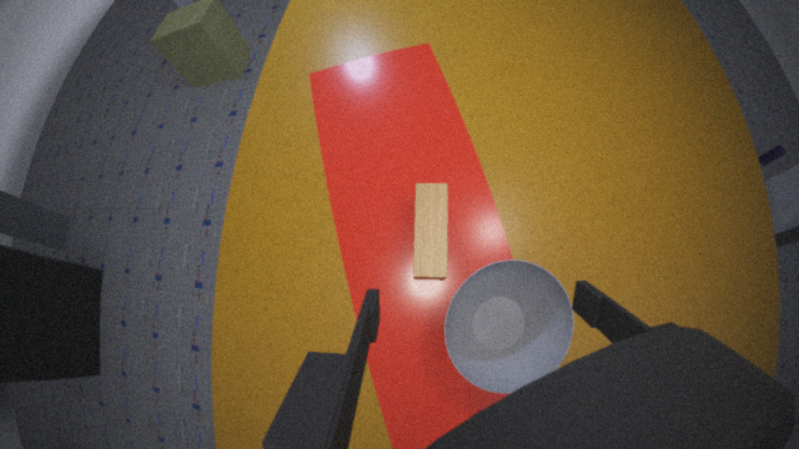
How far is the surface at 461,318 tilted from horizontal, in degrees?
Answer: 54
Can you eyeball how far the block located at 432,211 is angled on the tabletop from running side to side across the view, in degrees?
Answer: 88
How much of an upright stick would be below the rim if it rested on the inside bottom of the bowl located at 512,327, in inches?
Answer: 2.5
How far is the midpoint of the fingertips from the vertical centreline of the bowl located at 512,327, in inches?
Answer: 2.9
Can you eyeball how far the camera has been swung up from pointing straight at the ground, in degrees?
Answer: 14
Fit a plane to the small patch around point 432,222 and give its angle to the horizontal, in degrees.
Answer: 0
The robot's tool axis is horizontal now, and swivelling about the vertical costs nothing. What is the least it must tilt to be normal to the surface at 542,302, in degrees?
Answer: 35
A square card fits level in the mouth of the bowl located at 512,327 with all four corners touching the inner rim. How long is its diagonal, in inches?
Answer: 5.6
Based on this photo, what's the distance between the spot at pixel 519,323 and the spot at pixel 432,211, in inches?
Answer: 7.0
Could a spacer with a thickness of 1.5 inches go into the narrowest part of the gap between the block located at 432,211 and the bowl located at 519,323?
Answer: No.
